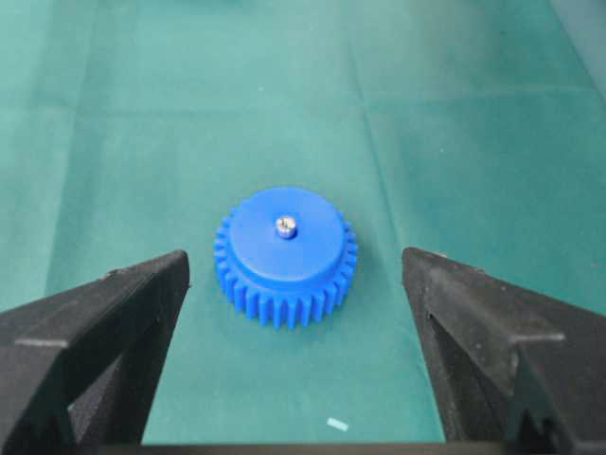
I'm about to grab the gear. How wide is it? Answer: Roughly 91mm
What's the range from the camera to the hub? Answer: Roughly 386mm
